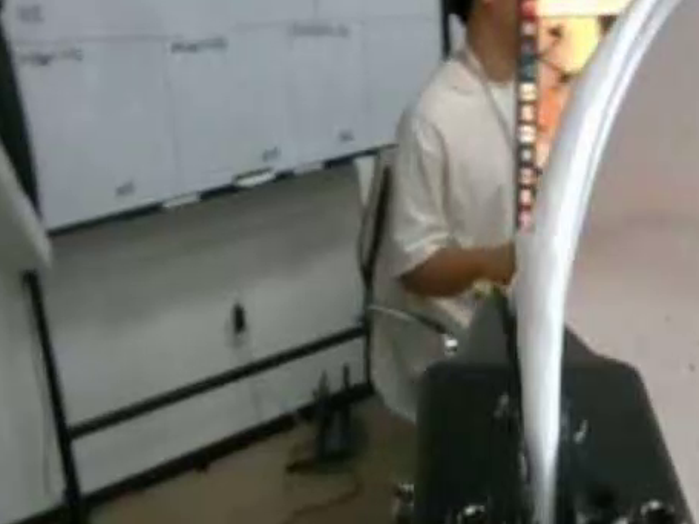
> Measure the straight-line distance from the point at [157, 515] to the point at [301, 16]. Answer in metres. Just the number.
1.472
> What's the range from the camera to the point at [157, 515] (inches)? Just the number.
109.8
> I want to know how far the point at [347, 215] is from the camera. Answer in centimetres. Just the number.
319.7
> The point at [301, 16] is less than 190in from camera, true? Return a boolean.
True
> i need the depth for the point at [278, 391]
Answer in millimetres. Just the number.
3136
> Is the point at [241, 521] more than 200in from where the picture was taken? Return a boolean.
False
